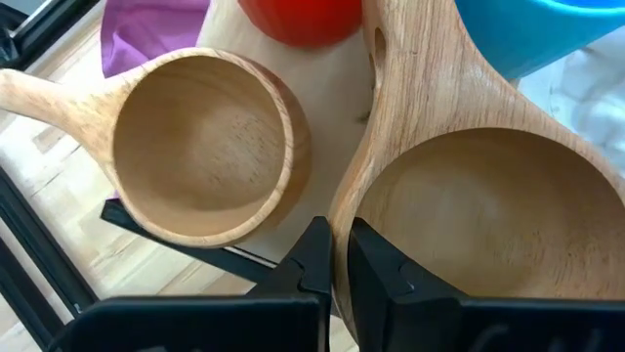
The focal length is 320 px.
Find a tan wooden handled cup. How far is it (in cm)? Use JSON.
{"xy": [189, 126], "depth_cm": 18.3}
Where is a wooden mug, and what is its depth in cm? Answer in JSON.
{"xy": [486, 191], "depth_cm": 13.1}
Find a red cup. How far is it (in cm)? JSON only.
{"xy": [309, 23], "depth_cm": 15.7}
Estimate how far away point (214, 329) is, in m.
0.035
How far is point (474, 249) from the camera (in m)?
0.135
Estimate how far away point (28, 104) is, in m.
0.145
